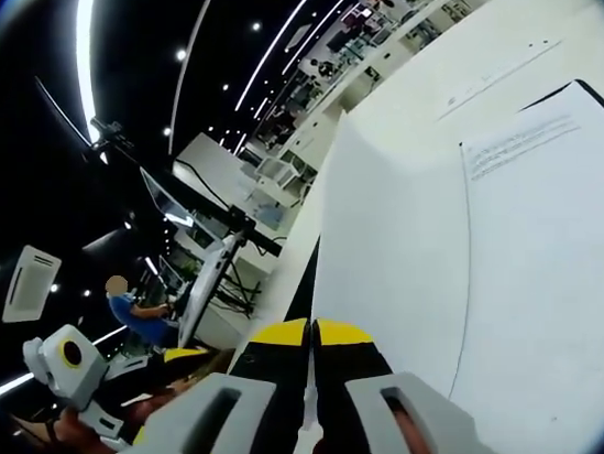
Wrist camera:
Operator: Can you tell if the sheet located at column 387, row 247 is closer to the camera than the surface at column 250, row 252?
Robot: yes
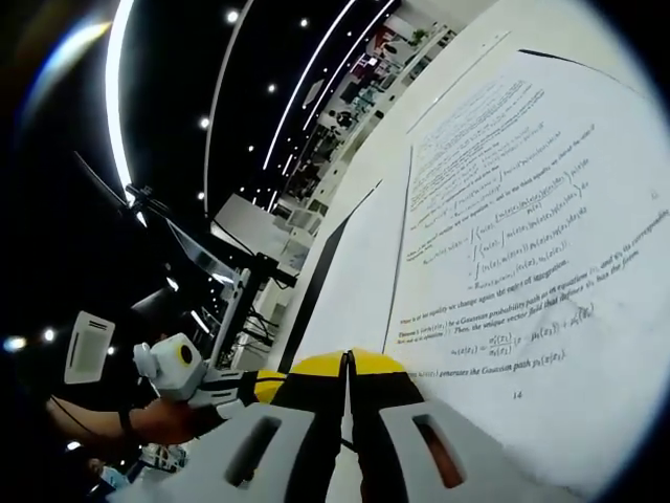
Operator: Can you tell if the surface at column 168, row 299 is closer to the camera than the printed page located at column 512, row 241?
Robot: no
